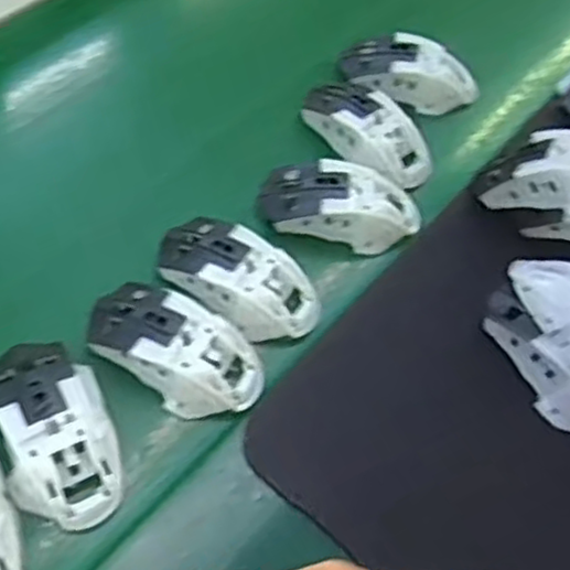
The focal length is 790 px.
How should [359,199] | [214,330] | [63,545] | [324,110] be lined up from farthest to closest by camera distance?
[324,110]
[359,199]
[214,330]
[63,545]

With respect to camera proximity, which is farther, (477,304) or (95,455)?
(477,304)

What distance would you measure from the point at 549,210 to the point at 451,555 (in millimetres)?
252

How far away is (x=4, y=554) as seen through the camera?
418 mm

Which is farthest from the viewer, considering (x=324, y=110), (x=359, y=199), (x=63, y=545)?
(x=324, y=110)

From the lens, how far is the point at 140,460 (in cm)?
47.8

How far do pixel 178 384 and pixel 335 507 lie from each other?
0.649ft

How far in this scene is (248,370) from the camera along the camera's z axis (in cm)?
51.0

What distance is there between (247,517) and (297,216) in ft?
0.713

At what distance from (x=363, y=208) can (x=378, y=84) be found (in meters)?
0.153

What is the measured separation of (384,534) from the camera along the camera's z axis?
603mm

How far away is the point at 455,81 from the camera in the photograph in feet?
2.200

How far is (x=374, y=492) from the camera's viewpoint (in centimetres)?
60.4

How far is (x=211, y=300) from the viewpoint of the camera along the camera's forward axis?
530 millimetres

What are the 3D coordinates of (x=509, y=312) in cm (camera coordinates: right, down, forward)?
(14.5, 1.7, 53.6)

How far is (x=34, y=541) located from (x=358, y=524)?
25.6 cm

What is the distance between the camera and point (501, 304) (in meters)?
0.539

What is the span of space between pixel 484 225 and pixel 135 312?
25.7cm

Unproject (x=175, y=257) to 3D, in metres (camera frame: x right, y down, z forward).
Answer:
(-0.076, -0.019, 0.538)

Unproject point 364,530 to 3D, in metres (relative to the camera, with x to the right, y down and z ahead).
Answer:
(0.057, 0.180, 0.610)

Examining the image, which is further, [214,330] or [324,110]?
[324,110]

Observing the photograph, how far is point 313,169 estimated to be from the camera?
1.911 feet

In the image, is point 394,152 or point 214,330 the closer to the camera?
point 214,330
